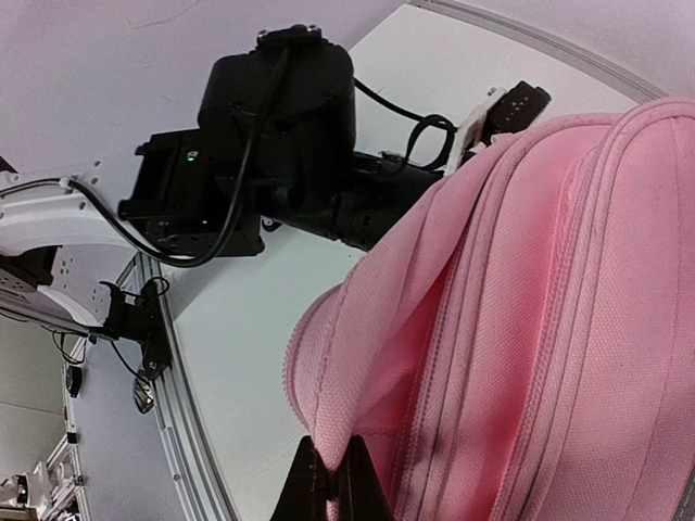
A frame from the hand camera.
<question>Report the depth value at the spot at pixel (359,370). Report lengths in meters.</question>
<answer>The spot at pixel (359,370) sits about 0.079 meters away.</answer>
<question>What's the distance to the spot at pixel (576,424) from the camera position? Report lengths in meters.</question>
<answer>That's 0.073 meters.</answer>
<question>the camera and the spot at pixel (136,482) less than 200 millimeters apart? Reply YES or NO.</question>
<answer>NO</answer>
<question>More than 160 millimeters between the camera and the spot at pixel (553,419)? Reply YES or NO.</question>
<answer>NO</answer>
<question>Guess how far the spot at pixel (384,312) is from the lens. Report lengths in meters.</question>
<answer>0.085 meters, roughly.</answer>
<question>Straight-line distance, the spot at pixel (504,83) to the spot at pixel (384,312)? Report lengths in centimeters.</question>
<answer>Close to 44.9 centimeters.</answer>
